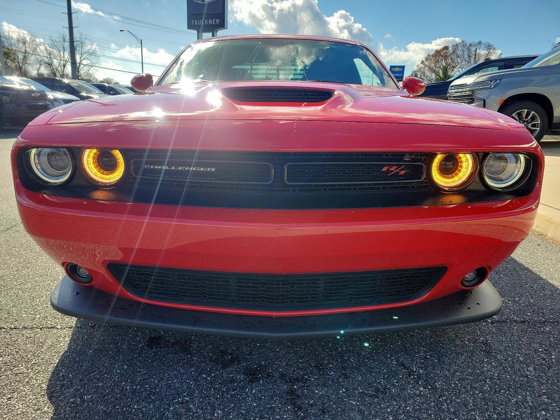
Prompt: Which of the two, the front bumper near [278, 241] or the lower air intake grille near [276, 288], is bigger when measured along its longest axis? Reply in plain English.
Response: In reality, between the front bumper near [278, 241] and the lower air intake grille near [276, 288], the bigger object is the front bumper.

Prompt: Which of the two, the hood scoop near [278, 95] or the car hood near [326, 111], is bigger when measured along its longest axis? Reply in plain English.
Response: In reality, between the hood scoop near [278, 95] and the car hood near [326, 111], the bigger object is the car hood.

Prompt: From end to end, how long is the black front splitter near [275, 326] in metres? Reply in plain English.
Response: At its longest, the black front splitter near [275, 326] measures roughly 1.61 m.

Prompt: How far is the red sports car near [278, 196] from where the picture was taken in metres? Reply in plain English.
Response: From the viewpoint of this photo, the red sports car near [278, 196] is 1.58 m away.

